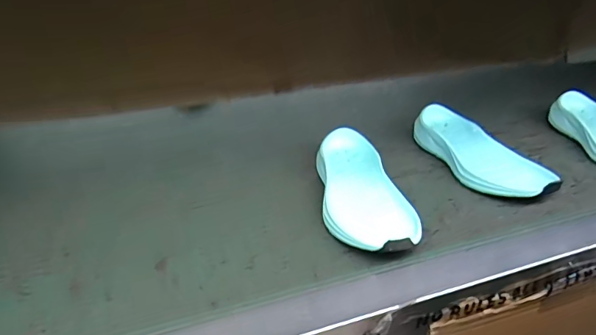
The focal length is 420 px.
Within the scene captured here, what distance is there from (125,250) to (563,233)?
420mm

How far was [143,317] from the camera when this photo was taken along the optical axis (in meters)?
0.325

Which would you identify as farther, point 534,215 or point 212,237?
point 534,215

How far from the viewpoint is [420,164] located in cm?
54.4

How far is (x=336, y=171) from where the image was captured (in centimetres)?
46.3

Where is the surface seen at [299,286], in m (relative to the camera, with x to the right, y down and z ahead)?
(0.002, 0.099, 0.351)

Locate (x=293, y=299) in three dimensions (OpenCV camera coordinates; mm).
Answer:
(-3, 106, 338)

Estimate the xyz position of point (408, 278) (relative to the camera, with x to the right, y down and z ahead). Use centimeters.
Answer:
(9.4, 9.5, 36.0)

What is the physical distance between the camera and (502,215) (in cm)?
43.6

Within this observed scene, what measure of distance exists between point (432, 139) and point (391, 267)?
9.02 inches

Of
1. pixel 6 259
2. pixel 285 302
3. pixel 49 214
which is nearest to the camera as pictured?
pixel 285 302

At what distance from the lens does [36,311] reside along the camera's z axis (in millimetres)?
330

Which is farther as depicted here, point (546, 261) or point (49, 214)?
point (49, 214)

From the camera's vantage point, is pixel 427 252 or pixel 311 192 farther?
pixel 311 192

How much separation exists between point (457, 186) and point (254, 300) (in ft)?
0.925

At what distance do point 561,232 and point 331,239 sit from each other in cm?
22.8

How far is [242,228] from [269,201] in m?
0.050

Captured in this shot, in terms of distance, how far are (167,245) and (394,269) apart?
0.210m

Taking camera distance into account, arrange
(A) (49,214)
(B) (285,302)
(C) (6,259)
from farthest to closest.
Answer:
(A) (49,214) > (C) (6,259) > (B) (285,302)

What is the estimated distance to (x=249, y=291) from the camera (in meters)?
0.348

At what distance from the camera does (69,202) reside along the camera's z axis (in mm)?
453

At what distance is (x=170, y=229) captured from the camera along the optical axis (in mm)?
414

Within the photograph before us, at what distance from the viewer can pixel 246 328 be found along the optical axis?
30.8 centimetres
